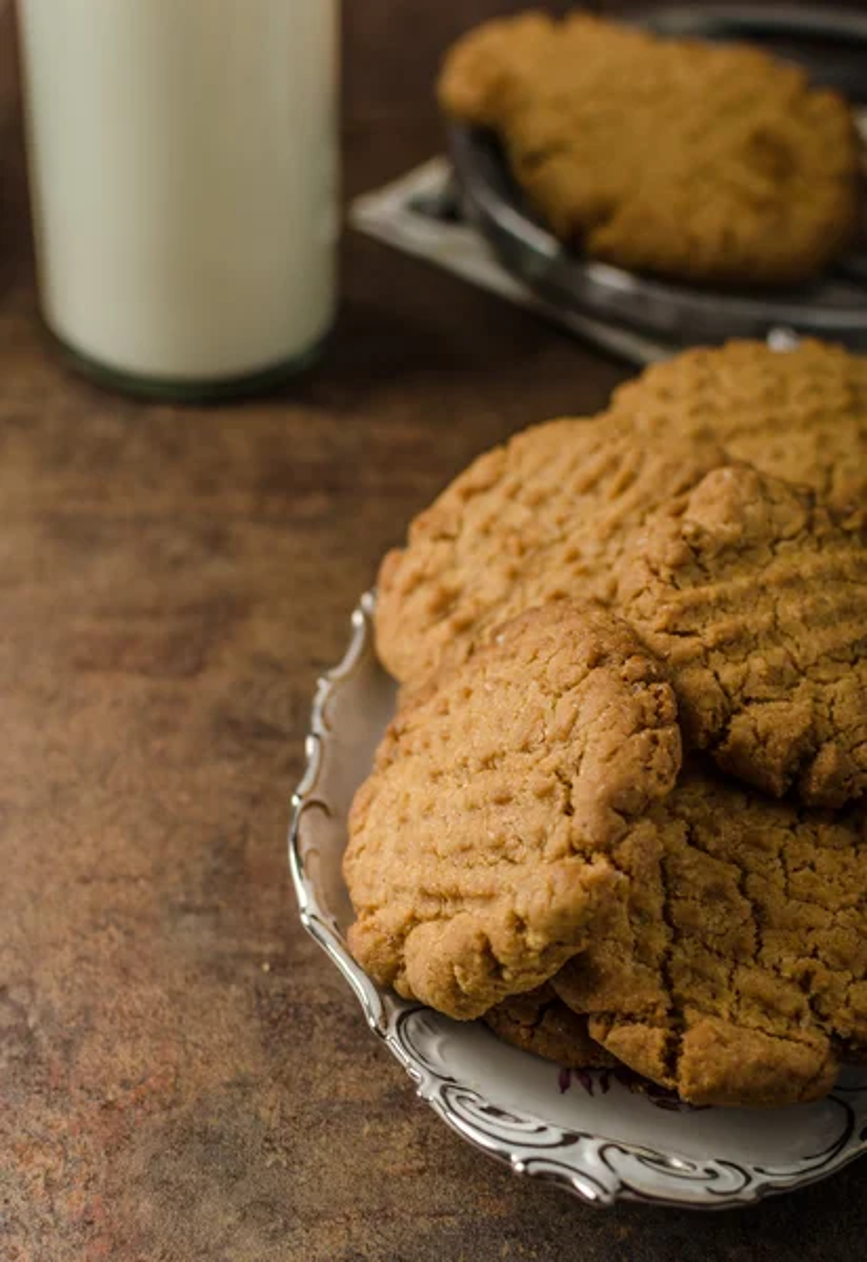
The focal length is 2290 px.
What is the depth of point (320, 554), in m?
0.50
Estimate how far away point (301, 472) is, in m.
0.53
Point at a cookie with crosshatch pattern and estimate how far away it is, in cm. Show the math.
Position in the image: (663, 148)
Opposite edges: (445, 64), (857, 215)
Size in the image = √((857 - 445)² + (215 - 64)²) = 439 px
Actual size ≈ 10.8 cm
Depth = focal length × actual size / size in the image = 2290 × 10.8 / 439 = 56.3 cm
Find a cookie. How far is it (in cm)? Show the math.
Position in the image: (508, 808)
Opposite edges: (402, 993), (617, 619)
Size in the image = √((617 - 402)² + (993 - 619)²) = 431 px
Actual size ≈ 6.9 cm
Depth = focal length × actual size / size in the image = 2290 × 6.9 / 431 = 36.7 cm
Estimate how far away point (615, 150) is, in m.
0.56
